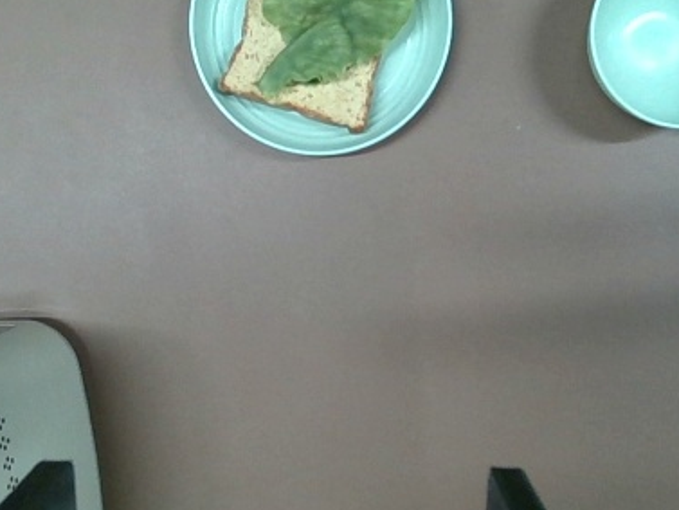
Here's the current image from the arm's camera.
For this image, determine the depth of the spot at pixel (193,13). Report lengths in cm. 53.5 centimetres
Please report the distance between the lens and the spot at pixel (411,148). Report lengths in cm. 55.8 centimetres
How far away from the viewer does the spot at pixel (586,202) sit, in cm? 55.7 centimetres
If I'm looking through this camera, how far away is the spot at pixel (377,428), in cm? 57.7 centimetres
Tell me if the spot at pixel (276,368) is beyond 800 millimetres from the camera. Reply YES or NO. NO
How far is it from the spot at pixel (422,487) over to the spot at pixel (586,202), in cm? 26.7 centimetres
